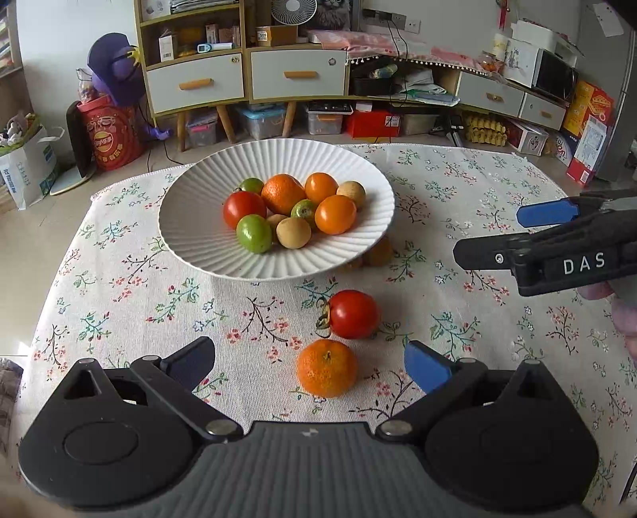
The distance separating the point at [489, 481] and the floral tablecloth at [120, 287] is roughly eleven inches.
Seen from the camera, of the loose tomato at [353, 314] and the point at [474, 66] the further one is the point at [474, 66].
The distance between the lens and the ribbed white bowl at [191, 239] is nine inches.
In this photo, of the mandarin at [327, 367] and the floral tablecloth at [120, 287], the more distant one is the floral tablecloth.
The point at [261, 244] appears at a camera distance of nine inches.
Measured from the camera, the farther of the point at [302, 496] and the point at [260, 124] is the point at [260, 124].
